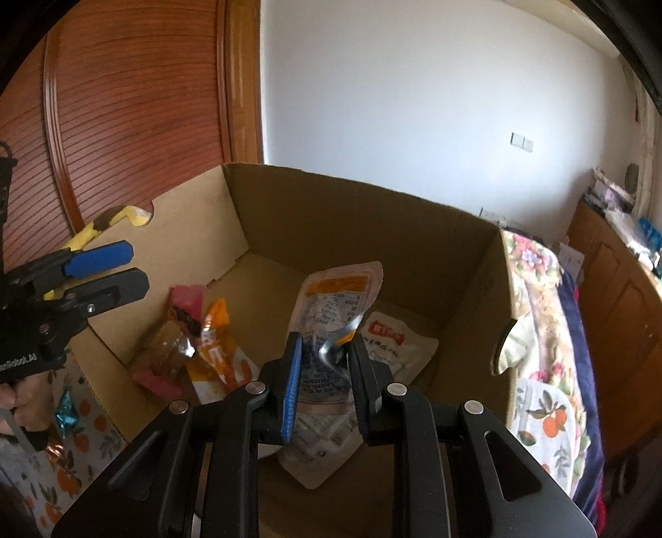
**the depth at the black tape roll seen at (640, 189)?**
I'd need a view that shows the black tape roll, and this one doesn't.

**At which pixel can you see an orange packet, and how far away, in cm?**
(219, 355), 19.1 cm

